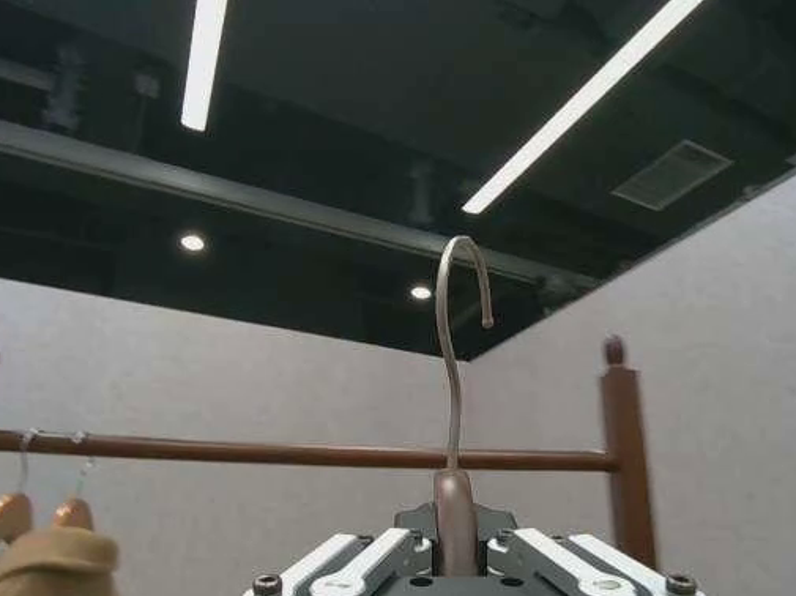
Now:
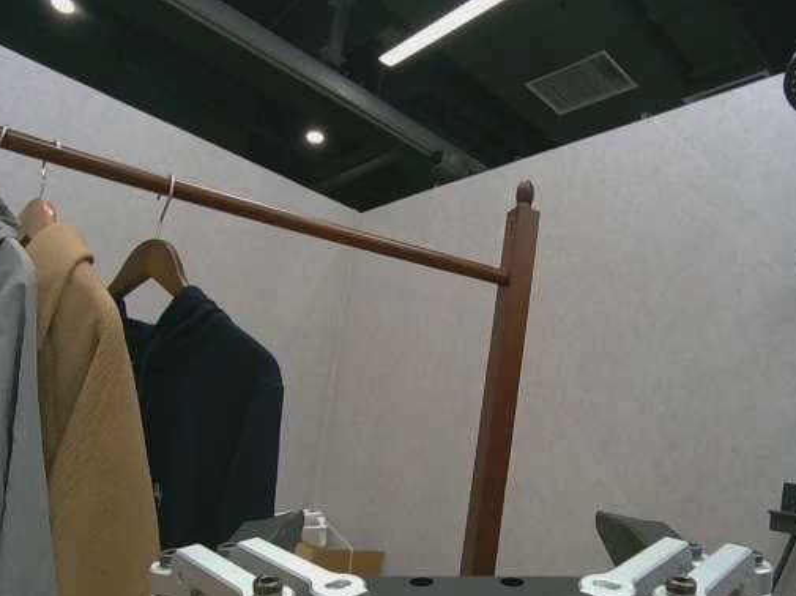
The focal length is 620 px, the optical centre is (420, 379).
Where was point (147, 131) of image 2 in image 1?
[256, 336]
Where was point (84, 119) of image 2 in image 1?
[201, 340]
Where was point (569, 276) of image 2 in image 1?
[705, 396]
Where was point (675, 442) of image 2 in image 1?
out of view
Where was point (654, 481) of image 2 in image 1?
out of view
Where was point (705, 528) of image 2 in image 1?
out of view
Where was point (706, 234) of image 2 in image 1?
out of view
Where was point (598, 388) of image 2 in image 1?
[778, 526]
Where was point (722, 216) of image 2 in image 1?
out of view
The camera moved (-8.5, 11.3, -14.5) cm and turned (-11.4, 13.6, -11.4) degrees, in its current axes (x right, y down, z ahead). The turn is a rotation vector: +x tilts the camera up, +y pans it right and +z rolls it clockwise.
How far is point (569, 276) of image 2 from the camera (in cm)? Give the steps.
Match in image 1: (705, 396)
Lens distortion: small
Without the rotation = (705, 396) rotated by (11.4, -13.6, 11.4) degrees = (547, 314)
Disparity in y = 314 - 276 = 38 px
Pixels from centre = 314 - 379 = -65 px
Depth = (focal length × move down - pixels from centre × move ahead) / disparity = (620 × 11.3 - (-65) × (-14.5)) / 38 = (7006 - 942.5) / 38 = 6063.5 / 38 = 159.6 cm
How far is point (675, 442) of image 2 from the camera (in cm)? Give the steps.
Match in image 1: out of view, so can't triangulate
Estimated depth ≈ 142.4 cm
